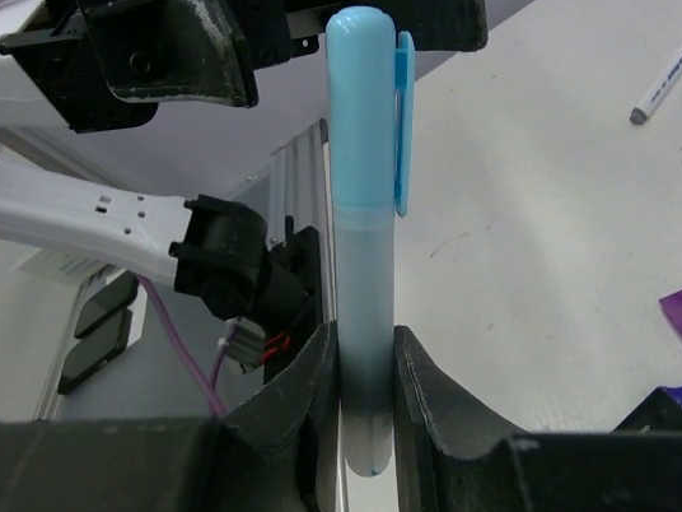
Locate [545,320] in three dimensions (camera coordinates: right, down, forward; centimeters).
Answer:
(14.7, 4.6, 35.1)

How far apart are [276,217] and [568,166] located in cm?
35.9

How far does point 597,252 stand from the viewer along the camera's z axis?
34.9 cm

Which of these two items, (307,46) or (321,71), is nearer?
(307,46)

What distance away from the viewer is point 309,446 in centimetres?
6.7

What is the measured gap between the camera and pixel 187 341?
632 mm

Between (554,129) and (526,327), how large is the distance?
0.187 metres

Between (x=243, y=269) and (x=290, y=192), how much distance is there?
24.7cm

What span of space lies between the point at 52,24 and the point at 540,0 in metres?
0.482

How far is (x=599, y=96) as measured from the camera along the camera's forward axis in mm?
414

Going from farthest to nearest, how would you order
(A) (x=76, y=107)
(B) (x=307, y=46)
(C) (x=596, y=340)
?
1. (C) (x=596, y=340)
2. (A) (x=76, y=107)
3. (B) (x=307, y=46)

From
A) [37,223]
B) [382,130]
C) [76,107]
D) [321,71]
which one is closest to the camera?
[382,130]

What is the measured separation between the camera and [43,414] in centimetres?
78.9

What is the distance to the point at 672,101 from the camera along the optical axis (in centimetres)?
36.7

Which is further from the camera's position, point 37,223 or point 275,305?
point 275,305

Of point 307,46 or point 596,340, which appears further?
point 596,340

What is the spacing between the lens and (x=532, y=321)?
35.7cm

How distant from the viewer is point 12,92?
0.893 ft

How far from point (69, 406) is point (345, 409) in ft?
2.504

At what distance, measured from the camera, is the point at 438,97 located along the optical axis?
0.560 metres

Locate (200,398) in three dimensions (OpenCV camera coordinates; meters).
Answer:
(-0.154, 0.156, 0.561)

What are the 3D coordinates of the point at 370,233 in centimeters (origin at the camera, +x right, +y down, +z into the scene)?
(0.6, -0.5, 10.4)

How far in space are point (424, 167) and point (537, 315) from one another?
21.8 centimetres
